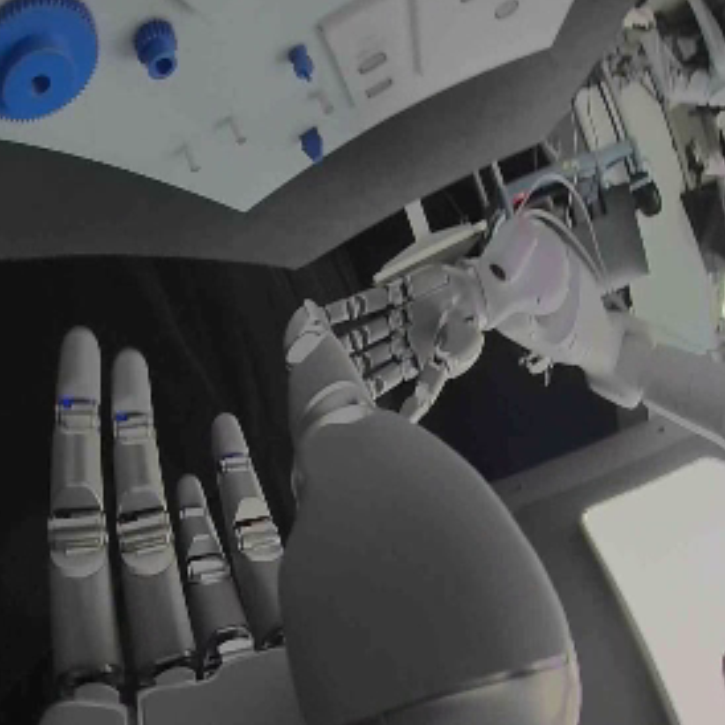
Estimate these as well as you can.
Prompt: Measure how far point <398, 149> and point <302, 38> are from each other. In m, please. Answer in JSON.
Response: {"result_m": 0.285}

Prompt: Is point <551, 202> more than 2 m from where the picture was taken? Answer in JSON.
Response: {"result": false}

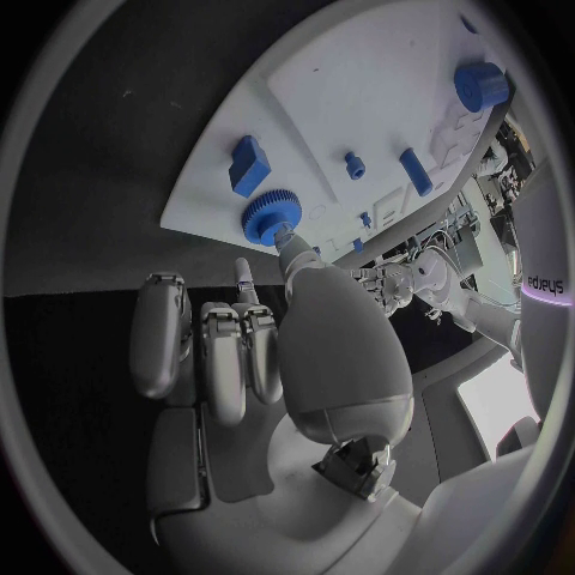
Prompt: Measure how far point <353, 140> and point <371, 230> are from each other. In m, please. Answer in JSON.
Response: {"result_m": 0.258}

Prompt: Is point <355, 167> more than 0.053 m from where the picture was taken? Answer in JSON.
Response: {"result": true}

